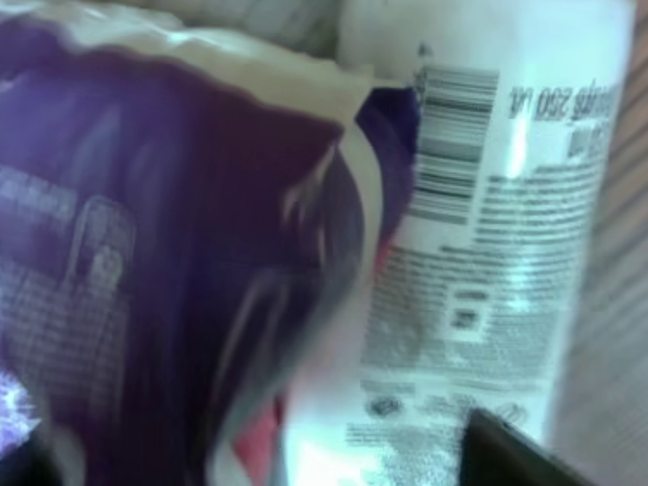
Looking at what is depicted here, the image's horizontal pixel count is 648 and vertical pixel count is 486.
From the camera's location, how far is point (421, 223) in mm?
118

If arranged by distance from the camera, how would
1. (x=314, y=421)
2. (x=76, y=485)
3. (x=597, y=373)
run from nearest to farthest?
(x=76, y=485), (x=314, y=421), (x=597, y=373)

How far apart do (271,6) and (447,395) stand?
0.311 feet

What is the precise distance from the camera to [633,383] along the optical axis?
0.160 m

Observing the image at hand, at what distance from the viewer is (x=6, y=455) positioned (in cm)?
7.0

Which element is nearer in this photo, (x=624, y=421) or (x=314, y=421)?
(x=314, y=421)

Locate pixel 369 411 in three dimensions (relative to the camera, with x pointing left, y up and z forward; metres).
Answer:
(-0.009, -0.033, 0.113)

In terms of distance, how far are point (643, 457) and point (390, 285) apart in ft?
0.344

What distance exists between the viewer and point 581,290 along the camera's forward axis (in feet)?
0.496

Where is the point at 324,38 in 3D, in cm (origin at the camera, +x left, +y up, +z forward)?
(0.0, 4.8, 13.1)

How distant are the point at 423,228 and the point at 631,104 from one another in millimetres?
60

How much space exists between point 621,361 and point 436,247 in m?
0.076

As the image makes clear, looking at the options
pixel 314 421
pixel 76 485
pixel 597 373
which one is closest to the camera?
pixel 76 485

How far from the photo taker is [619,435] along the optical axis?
0.544ft

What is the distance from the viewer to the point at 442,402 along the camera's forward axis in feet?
0.379

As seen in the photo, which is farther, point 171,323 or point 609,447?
point 609,447

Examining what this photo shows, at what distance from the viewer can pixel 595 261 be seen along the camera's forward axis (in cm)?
14.8

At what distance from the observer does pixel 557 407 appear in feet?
0.539

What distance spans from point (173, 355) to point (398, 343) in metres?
0.050

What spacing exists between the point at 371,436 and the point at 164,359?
48 mm

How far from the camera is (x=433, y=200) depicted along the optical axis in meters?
0.117

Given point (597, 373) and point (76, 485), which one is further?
point (597, 373)

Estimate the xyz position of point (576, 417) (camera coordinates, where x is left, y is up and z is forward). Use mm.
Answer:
(-71, -49, 165)
